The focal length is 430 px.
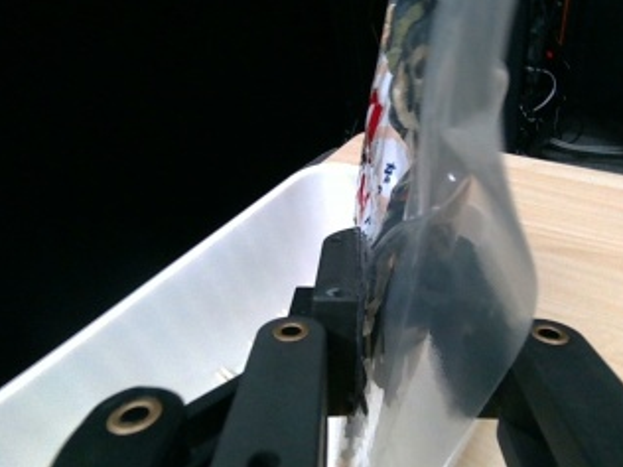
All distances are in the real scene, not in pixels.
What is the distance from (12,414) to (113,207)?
698 mm

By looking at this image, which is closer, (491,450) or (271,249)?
(491,450)

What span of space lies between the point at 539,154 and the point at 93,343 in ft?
5.33

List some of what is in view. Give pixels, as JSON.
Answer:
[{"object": "bag", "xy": [448, 184]}]

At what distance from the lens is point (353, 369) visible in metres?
0.08

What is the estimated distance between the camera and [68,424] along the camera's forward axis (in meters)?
0.20

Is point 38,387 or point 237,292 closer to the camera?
point 38,387

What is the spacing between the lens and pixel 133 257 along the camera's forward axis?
0.88 metres

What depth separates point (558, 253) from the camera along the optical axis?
0.932ft

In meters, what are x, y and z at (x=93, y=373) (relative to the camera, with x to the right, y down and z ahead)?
(-0.097, 0.063, 0.201)

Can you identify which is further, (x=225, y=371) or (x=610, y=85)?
(x=610, y=85)

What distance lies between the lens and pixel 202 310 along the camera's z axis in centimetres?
23.5

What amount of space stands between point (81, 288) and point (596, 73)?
5.391 feet

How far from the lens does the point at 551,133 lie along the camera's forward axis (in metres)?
1.45

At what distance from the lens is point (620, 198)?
31.2 centimetres

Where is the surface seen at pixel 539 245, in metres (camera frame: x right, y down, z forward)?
(0.164, 0.009, 0.295)

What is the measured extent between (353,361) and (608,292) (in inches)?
9.83

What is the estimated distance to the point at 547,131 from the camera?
4.693 feet
